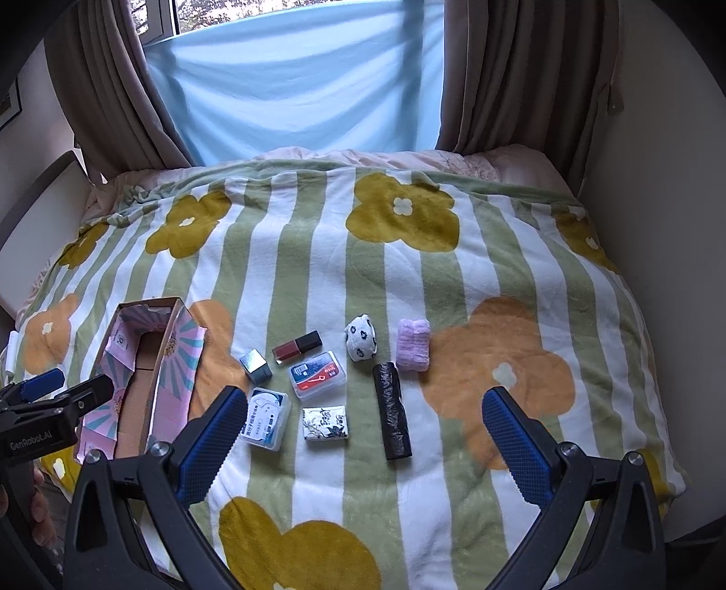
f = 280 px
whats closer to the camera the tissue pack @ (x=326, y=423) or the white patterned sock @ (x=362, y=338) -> the tissue pack
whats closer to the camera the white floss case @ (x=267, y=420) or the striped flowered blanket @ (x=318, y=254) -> the white floss case
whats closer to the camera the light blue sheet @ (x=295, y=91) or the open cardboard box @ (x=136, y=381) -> the open cardboard box
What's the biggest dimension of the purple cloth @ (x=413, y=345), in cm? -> about 8.1 cm
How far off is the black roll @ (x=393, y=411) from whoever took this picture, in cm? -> about 38.2 cm
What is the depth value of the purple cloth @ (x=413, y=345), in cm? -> about 42.7 cm
